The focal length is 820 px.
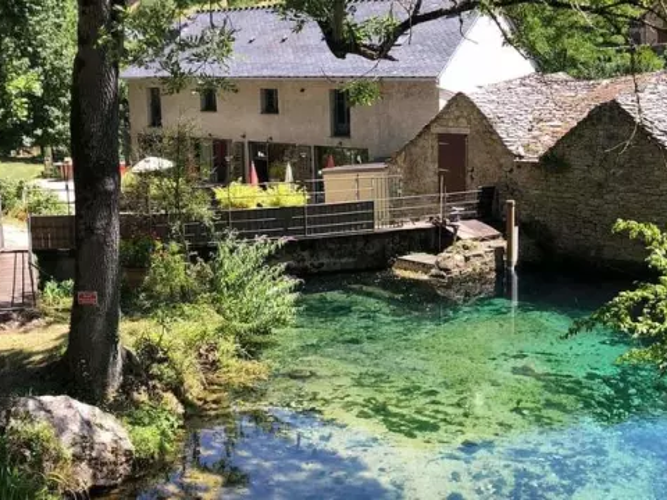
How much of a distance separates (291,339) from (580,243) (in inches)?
389

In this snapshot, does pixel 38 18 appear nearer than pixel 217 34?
No

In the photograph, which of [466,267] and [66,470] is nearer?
[66,470]

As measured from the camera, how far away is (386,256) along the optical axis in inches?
898

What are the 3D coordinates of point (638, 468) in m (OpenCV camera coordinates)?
(3.97, 2.85, 10.50)

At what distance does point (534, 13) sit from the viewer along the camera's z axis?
1185 cm

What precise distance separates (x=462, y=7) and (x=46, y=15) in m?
21.9

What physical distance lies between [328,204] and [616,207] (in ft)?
25.0

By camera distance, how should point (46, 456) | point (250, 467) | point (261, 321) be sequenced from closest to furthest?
1. point (46, 456)
2. point (250, 467)
3. point (261, 321)

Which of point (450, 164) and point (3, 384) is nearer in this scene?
point (3, 384)

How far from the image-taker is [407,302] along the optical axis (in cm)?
1986

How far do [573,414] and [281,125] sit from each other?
21893 mm

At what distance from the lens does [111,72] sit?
10320mm

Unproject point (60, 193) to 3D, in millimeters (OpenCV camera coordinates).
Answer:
(-9221, -1902, 27827)

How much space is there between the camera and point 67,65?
96.9 ft

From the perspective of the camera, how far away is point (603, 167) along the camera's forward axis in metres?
21.5

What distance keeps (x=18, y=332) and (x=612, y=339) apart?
11332 millimetres

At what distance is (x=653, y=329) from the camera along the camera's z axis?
6502 millimetres

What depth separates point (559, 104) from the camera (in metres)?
25.4

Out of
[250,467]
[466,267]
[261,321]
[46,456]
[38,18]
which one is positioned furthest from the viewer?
[38,18]

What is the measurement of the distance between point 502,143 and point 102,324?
52.2 feet

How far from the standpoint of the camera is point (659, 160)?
66.1 feet

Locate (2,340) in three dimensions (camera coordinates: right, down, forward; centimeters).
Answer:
(-522, 144, 1301)
